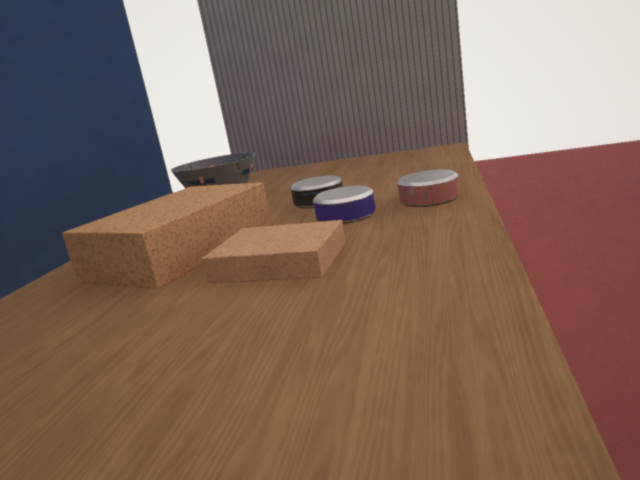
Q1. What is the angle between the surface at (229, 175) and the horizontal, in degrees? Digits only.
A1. 64

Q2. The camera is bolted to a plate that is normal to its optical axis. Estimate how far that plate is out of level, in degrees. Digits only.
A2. 73

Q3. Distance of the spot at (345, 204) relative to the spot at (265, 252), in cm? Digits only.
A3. 18.3

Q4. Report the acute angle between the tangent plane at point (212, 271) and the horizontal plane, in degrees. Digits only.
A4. 90

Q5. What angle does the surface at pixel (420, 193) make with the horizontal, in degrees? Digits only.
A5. 90

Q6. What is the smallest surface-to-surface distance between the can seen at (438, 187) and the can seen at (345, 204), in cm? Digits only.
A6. 3.9

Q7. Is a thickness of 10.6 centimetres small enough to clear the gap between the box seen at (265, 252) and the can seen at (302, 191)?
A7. Yes

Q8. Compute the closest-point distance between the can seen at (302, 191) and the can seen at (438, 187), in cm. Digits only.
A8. 10.6

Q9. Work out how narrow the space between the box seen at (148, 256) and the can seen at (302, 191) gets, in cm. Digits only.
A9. 8.4

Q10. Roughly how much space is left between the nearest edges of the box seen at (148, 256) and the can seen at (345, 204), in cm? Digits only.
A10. 6.7

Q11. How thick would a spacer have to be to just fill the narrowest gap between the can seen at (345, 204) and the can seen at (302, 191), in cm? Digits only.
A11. 4.2

